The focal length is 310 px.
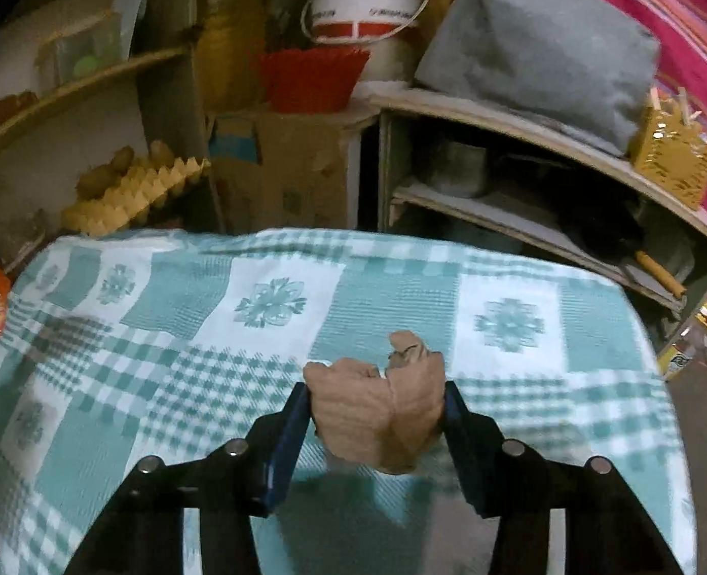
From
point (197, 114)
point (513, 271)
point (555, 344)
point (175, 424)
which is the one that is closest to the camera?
point (175, 424)

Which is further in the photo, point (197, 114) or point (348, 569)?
point (197, 114)

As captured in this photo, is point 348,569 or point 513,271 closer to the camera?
point 348,569

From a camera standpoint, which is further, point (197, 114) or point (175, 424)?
point (197, 114)

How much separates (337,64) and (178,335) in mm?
518

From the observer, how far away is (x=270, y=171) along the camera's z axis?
0.536m

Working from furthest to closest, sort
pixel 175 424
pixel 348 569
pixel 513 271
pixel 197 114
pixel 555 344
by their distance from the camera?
pixel 197 114 > pixel 513 271 > pixel 555 344 > pixel 175 424 > pixel 348 569

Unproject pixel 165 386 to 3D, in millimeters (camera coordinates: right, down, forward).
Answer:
(-114, 57, 155)

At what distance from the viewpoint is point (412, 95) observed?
53.1cm

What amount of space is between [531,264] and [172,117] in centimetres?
72.5

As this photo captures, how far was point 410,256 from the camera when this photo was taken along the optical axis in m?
0.221

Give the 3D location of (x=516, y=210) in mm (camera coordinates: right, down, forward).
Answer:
(347, -170, 592)

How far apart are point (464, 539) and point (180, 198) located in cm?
72.1

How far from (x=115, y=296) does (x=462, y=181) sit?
2.039 feet

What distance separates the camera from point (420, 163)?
63.3 cm

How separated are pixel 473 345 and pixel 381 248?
93 millimetres

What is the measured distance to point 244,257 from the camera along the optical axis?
0.222 m

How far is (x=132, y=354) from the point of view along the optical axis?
171 mm

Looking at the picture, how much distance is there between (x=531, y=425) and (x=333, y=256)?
0.554 feet

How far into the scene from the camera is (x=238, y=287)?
211 mm

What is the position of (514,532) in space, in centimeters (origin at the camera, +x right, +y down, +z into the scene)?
(2.9, 4.6, 3.9)

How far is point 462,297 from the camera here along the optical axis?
0.202 metres

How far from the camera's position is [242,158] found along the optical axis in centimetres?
55.1
